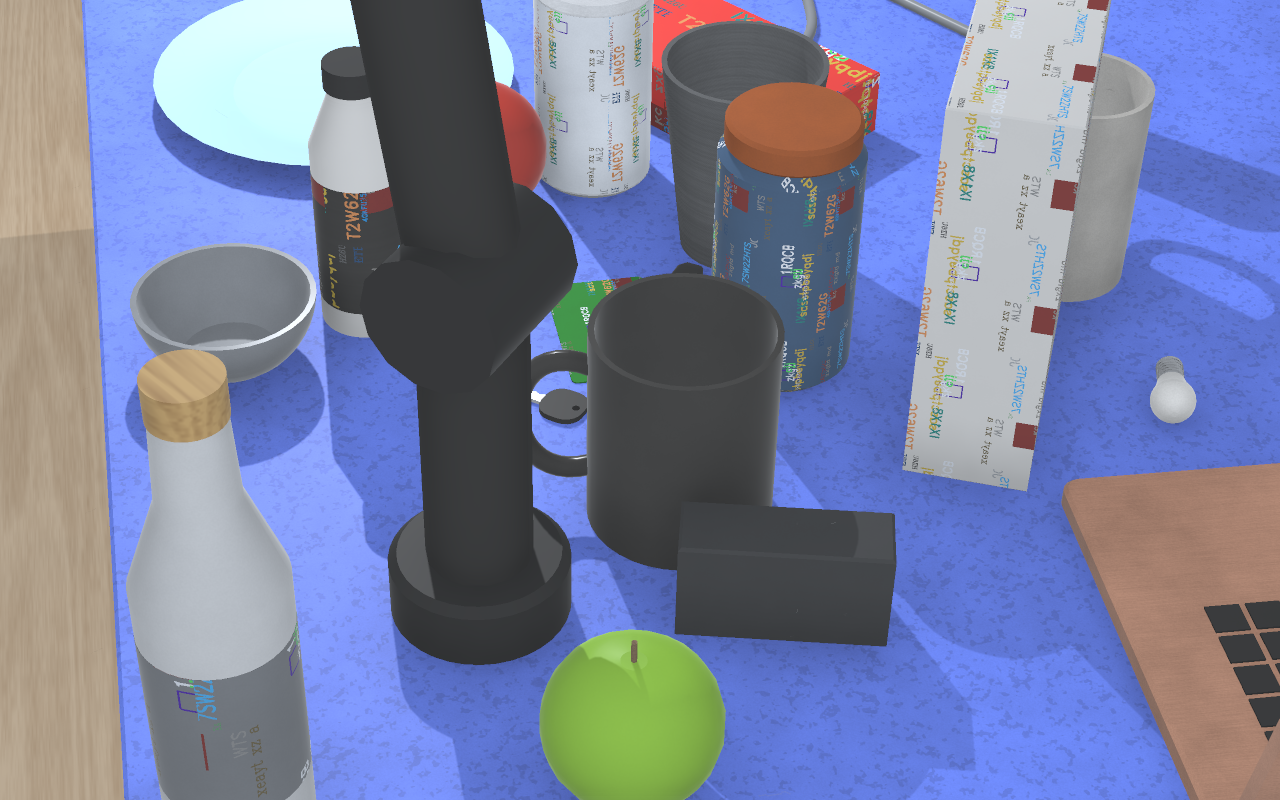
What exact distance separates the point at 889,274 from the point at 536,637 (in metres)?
0.35

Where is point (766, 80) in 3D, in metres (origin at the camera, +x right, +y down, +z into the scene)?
(0.069, -0.174, 1.217)

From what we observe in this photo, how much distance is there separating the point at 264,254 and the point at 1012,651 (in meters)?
0.44

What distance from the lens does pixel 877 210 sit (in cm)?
126.6

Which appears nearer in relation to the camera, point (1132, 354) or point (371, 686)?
point (371, 686)

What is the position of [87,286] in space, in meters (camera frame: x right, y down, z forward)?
(-0.598, -0.123, 2.420)

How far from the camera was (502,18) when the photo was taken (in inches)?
56.42

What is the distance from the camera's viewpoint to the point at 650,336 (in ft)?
3.44

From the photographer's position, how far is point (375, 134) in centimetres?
109.7

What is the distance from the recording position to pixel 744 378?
3.184ft

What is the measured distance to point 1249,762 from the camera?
3.037 feet

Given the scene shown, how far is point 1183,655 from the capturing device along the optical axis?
97.4cm

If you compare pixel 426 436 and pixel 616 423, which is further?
pixel 616 423

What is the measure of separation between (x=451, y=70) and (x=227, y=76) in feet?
1.88

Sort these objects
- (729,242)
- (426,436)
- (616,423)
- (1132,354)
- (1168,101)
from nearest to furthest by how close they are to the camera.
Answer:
(426,436), (616,423), (729,242), (1132,354), (1168,101)

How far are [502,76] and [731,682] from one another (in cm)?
50.5

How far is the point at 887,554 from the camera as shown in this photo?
0.96m
